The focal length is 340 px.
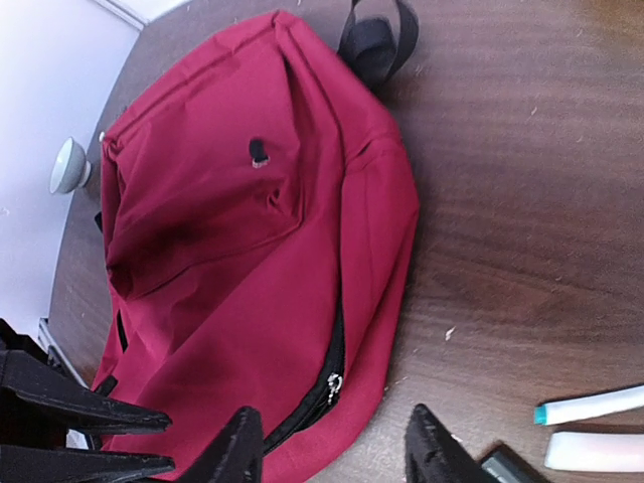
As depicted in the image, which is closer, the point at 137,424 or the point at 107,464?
the point at 107,464

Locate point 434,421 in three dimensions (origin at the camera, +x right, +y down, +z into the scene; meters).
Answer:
(0.028, 0.047, 0.077)

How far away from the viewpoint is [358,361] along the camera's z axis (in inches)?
7.35

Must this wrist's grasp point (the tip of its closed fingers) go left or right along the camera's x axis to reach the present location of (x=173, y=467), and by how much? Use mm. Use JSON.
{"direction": "left", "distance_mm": 68}

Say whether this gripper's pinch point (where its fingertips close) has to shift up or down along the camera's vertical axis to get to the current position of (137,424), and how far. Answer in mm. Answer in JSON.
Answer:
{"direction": "down", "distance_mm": 29}

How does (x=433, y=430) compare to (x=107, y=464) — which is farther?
(x=107, y=464)

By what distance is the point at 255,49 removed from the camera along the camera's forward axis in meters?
0.29

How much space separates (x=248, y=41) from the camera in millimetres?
297

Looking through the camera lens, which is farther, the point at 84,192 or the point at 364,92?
the point at 84,192

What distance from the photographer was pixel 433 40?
9.61 inches

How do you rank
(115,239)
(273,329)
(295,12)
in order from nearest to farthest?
(273,329) → (115,239) → (295,12)

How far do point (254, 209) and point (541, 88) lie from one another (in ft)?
0.74

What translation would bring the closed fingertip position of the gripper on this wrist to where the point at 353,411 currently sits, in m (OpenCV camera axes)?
(0.014, 0.048, 0.093)

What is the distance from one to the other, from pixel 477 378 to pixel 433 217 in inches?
4.22

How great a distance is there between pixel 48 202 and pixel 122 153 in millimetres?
418

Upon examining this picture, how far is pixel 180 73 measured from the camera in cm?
31.7

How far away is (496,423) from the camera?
169 millimetres

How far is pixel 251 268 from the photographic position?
230 mm

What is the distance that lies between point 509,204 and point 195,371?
21.2 cm

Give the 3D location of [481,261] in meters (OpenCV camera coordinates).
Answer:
(0.095, 0.014, 0.196)

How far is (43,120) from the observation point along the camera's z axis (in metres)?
0.51

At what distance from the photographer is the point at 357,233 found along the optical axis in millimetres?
188

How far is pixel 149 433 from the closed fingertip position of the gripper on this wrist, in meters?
0.10

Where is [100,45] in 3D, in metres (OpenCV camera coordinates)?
(-0.520, -0.443, 0.574)

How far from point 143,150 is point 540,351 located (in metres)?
0.37

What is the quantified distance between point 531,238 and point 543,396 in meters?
0.10

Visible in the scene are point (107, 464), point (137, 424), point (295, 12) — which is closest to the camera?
point (107, 464)
